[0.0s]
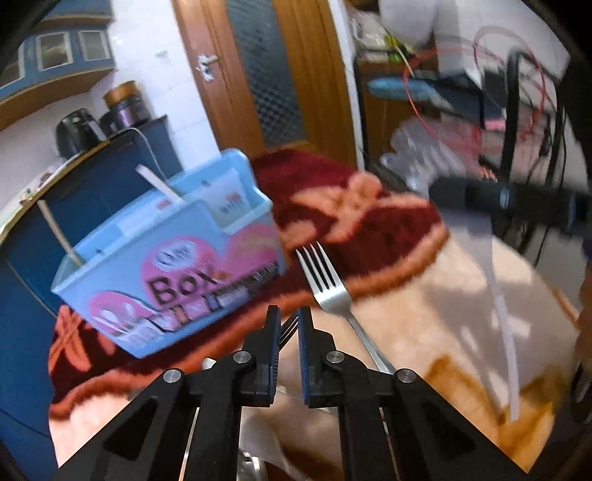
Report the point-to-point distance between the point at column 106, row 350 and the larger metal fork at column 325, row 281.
25.9cm

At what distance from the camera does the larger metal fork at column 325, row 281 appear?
18.9cm

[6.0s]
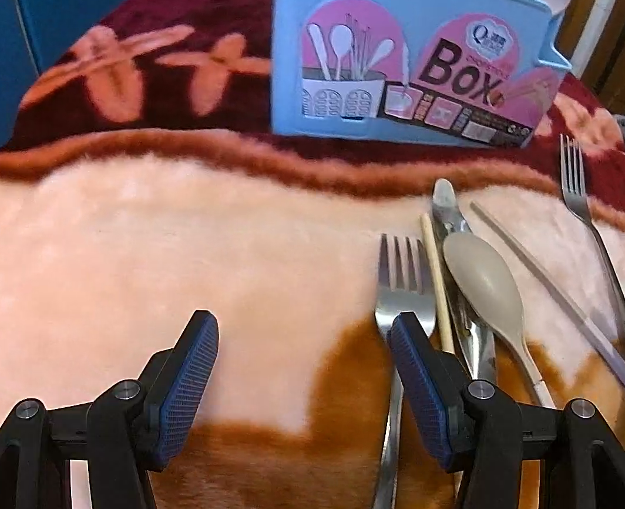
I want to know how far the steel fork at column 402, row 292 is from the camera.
13.9cm

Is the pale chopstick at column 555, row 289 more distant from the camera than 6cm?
Yes

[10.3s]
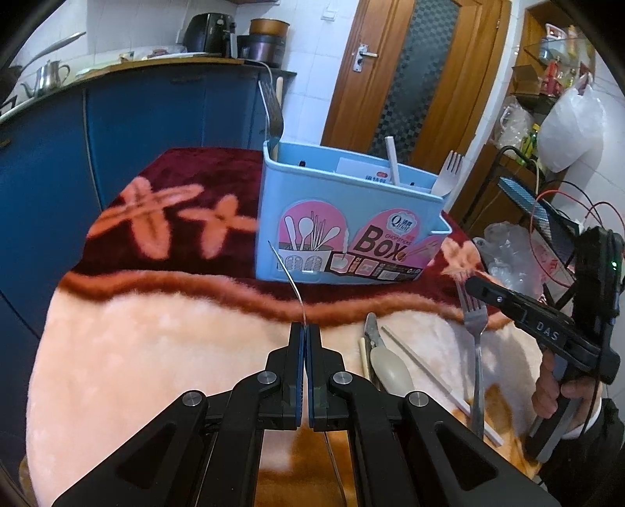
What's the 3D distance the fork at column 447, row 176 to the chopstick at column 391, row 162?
7.1cm

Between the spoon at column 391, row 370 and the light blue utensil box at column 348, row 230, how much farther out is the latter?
2.5cm

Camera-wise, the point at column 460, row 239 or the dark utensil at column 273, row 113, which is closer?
The dark utensil at column 273, row 113

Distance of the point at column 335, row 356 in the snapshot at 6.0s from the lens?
13.2cm

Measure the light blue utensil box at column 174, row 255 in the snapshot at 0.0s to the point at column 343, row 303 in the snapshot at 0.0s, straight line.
13.0cm

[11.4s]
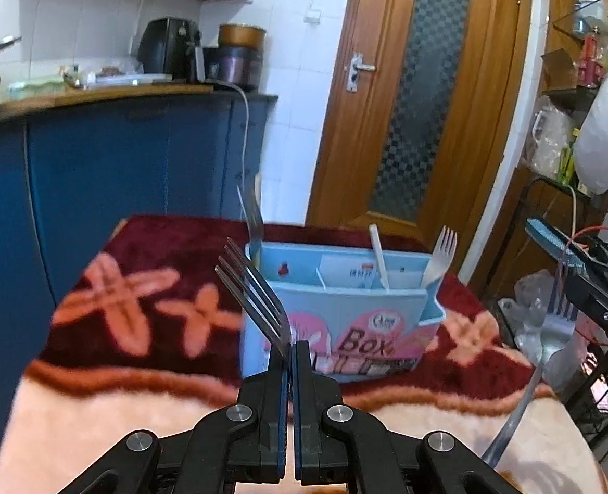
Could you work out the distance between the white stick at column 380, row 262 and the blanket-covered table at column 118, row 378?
25.8cm

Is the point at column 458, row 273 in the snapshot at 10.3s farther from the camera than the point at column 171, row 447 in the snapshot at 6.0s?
Yes

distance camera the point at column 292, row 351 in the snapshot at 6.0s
13.1cm

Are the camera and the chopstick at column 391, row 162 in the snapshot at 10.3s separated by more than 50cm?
No

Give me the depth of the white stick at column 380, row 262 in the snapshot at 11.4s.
29.4cm

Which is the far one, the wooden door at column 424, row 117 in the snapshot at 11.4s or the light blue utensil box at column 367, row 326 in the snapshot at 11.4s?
The wooden door

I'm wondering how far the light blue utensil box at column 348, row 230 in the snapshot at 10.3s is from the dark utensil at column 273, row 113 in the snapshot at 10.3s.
10.8cm

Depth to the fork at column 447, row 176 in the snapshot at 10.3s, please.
21.3cm

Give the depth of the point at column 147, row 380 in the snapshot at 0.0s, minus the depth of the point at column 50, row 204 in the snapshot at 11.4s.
-37.2cm

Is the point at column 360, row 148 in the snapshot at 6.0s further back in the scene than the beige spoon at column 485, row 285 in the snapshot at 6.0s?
Yes

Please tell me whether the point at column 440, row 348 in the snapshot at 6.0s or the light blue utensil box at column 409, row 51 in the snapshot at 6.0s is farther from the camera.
The light blue utensil box at column 409, row 51 in the snapshot at 6.0s

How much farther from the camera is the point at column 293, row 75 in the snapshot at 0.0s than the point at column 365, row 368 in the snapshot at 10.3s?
83.7cm

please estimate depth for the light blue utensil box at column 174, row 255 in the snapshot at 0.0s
14.0cm

